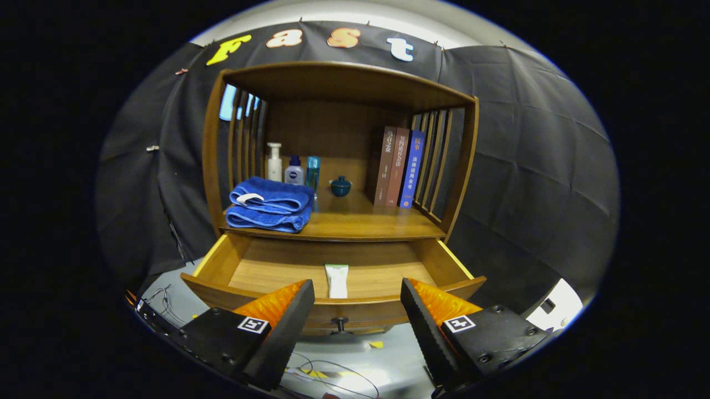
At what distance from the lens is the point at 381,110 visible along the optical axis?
22.56 inches

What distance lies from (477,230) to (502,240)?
0.16 m

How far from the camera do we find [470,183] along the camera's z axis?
0.82 metres

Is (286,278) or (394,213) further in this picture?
(394,213)

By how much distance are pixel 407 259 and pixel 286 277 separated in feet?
1.06

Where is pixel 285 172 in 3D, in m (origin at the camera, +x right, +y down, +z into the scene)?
(-0.226, -0.123, 0.521)

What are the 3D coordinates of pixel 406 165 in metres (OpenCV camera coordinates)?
(0.139, -0.137, 0.506)

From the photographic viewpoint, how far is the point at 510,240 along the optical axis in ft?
1.97

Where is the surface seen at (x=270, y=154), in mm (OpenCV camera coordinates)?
(-259, -175, 470)

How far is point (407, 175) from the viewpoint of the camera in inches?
20.34

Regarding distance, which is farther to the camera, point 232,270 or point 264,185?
point 264,185

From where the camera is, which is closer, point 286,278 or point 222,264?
point 222,264

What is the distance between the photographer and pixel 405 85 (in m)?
0.30

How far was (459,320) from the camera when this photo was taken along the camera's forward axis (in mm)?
61

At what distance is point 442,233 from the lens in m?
0.41

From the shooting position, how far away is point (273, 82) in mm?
292

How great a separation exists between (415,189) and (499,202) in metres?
0.49

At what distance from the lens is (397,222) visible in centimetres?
45.0

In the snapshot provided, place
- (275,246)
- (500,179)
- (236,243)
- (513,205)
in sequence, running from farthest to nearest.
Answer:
(500,179)
(513,205)
(275,246)
(236,243)

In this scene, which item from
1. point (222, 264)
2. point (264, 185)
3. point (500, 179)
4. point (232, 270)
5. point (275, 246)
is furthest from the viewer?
point (500, 179)

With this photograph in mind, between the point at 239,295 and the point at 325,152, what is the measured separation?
1.876 feet

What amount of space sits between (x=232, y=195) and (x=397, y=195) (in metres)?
0.45

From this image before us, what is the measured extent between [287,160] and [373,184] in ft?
1.07
